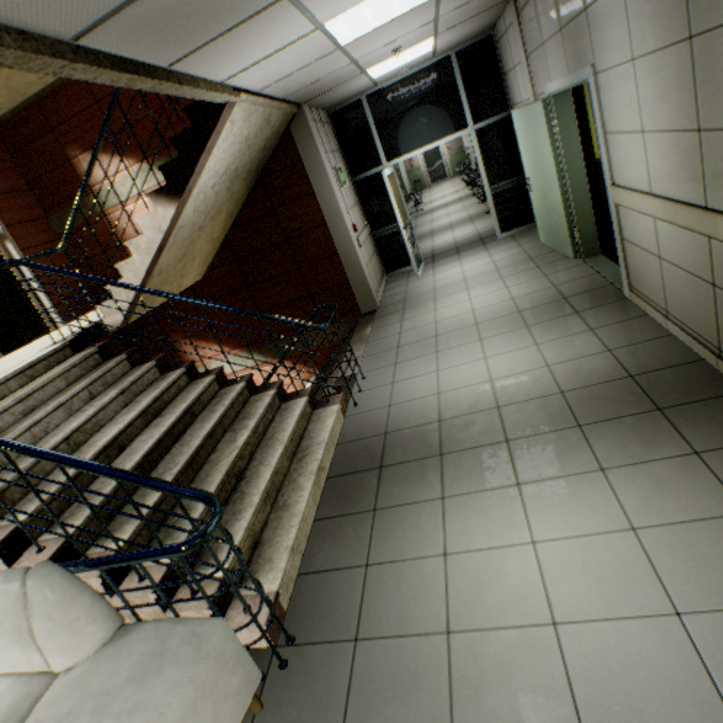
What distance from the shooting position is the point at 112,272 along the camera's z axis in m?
8.31

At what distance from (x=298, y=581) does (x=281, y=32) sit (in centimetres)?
401

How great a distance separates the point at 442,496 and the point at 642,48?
3.27 m

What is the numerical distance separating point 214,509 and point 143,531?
1.13m

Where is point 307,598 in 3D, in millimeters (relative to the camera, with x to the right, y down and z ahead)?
(-343, 1474, 2845)

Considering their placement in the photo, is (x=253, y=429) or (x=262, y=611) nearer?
(x=262, y=611)

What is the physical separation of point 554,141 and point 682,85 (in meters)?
3.27

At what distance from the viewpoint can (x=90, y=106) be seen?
7.15m

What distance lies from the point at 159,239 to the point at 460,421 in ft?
12.5

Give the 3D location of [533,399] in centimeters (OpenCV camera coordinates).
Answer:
(140, 32, 395)

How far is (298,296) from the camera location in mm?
8073

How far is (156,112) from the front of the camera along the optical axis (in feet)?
23.2

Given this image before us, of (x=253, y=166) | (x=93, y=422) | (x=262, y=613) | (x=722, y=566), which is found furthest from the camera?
(x=253, y=166)

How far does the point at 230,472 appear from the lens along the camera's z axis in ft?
11.8

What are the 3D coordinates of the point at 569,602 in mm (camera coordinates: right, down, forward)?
(990, 1163, 2298)

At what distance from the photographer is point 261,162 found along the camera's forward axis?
674 cm

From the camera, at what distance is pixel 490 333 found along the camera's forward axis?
541cm

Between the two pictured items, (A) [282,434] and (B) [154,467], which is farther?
(A) [282,434]

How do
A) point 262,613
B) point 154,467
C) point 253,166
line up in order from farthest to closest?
point 253,166 → point 154,467 → point 262,613

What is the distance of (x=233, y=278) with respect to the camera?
26.5ft

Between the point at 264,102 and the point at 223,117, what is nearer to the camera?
the point at 223,117

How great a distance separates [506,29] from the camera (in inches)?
274

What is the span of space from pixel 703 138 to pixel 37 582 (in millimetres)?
4301
